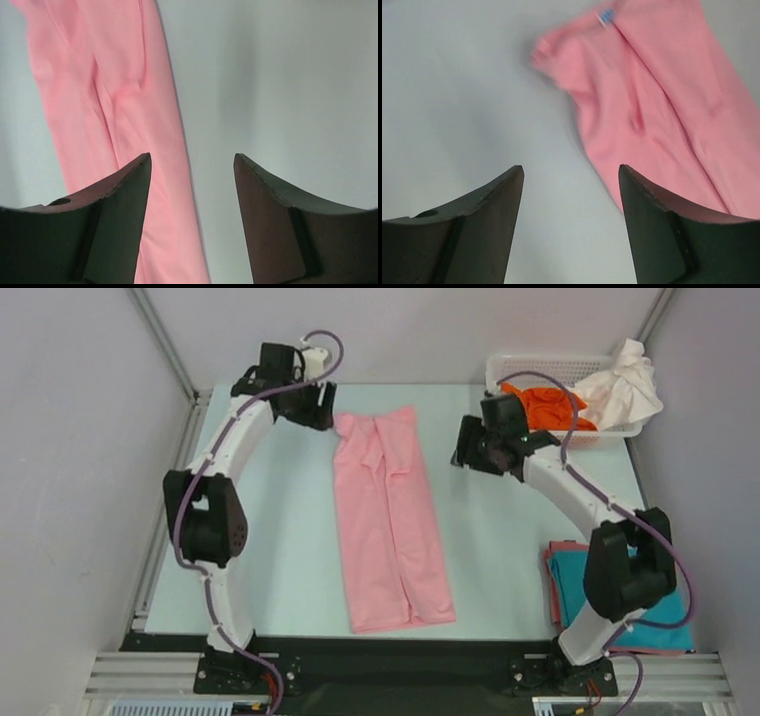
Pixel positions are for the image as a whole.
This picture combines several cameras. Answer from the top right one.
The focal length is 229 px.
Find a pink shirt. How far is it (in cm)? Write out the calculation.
Location: (660, 100)
Edges: (591, 160), (740, 78)
Size in the image = √((740 − 591)² + (160 − 78)²) = 170 px
Actual size ≈ 23.2 cm
Depth = focal length × actual size / size in the image = 229 × 23.2 / 170 = 31.3 cm
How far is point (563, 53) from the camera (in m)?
0.291
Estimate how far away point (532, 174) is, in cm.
30.0
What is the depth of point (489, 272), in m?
0.089
